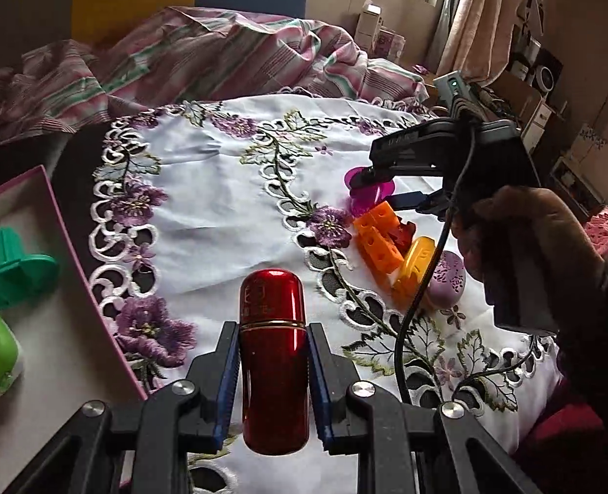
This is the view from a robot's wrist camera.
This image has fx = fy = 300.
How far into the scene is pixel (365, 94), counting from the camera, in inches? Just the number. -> 23.0
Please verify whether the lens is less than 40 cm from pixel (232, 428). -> yes
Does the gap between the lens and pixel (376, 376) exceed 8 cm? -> yes
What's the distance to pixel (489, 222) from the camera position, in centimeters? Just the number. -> 17.8
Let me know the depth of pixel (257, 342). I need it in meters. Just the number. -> 0.105
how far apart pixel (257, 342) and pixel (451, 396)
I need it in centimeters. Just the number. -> 18.5
